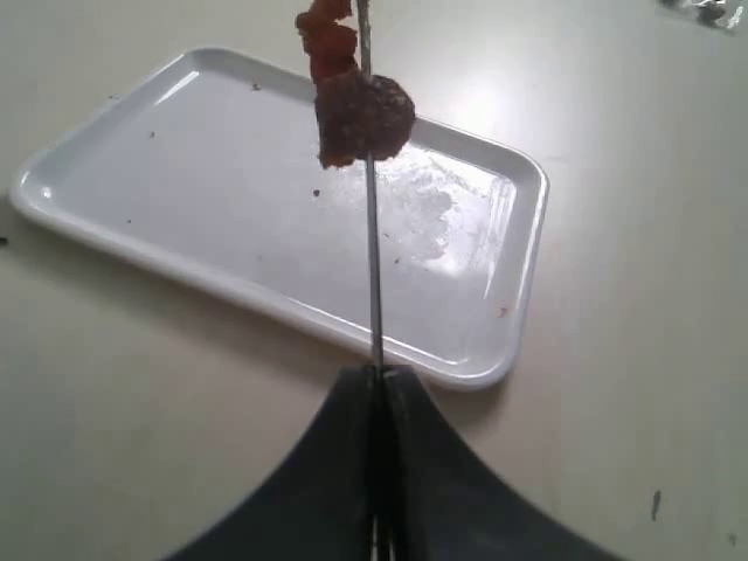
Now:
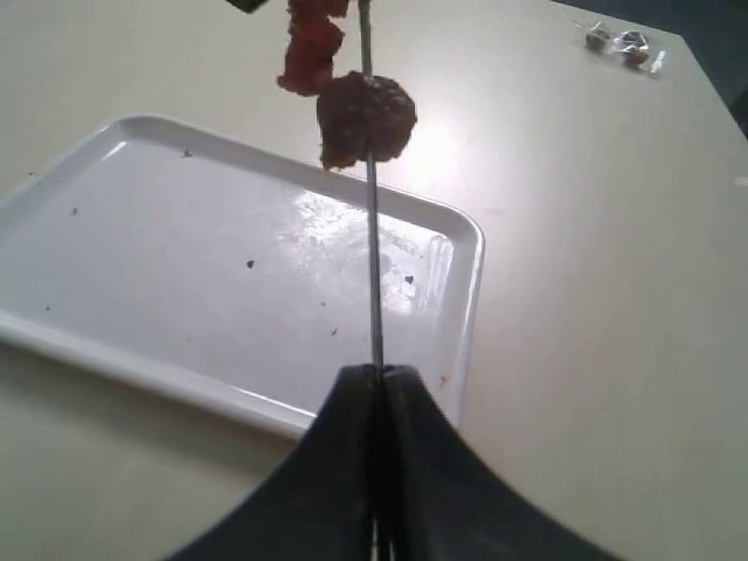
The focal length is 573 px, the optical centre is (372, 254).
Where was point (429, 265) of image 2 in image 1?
[491, 205]
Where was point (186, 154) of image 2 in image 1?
[254, 88]
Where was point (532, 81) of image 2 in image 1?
[602, 31]
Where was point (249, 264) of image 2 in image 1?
[315, 193]
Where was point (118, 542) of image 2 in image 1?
[197, 430]
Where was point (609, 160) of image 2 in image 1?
[680, 114]
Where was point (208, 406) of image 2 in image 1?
[279, 317]
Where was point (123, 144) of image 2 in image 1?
[195, 74]
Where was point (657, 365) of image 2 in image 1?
[720, 314]
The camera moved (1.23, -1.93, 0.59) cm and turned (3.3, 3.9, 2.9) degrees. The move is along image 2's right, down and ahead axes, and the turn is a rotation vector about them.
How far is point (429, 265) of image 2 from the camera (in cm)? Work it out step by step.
Same point in image 1: (491, 205)
Lens distortion: small
Without the rotation = (491, 205) rotated by (-3.3, -3.9, -2.9) degrees = (449, 234)
Disparity in y = 234 - 265 = -31 px
Pixels from centre = 234 - 254 = -20 px
Depth = (focal length · move down - pixels from centre · move ahead) / disparity = (573 · (-1.93) - (-20) · 0.59) / (-31) = (-1105.89 - (-11.8)) / (-31) = -1094.09 / (-31) = 35.3 cm
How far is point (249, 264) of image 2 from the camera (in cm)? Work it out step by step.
Same point in image 1: (315, 193)
Lens distortion: small
Without the rotation = (315, 193) rotated by (-3.3, -3.9, -2.9) degrees = (273, 230)
Disparity in y = 230 - 264 = -34 px
Pixels from centre = 230 - 254 = -24 px
Depth = (focal length · move down - pixels from centre · move ahead) / disparity = (573 · (-1.93) - (-24) · 0.59) / (-34) = (-1105.89 - (-14.16)) / (-34) = -1091.73 / (-34) = 32.1 cm
